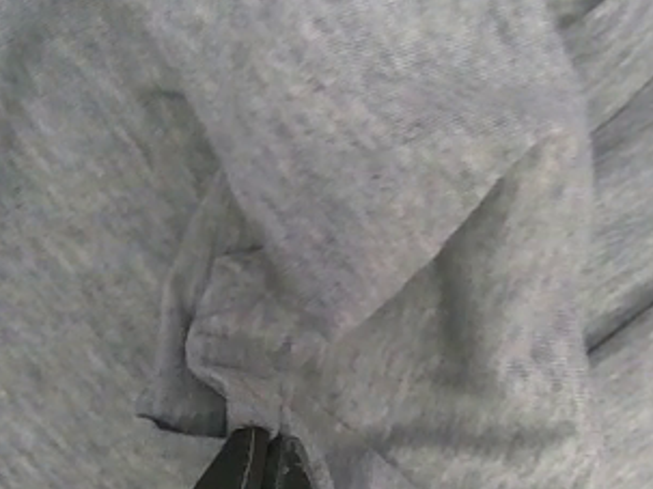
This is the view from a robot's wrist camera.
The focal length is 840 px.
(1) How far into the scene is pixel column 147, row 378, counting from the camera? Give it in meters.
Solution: 0.164 m
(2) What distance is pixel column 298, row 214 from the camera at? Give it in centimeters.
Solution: 13.0 cm
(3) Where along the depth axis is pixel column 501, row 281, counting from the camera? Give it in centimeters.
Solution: 14.7 cm
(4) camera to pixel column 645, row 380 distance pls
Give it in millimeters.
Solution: 180 mm
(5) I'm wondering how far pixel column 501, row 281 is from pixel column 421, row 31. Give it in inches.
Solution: 1.7 in
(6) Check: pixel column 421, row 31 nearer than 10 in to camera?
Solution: yes
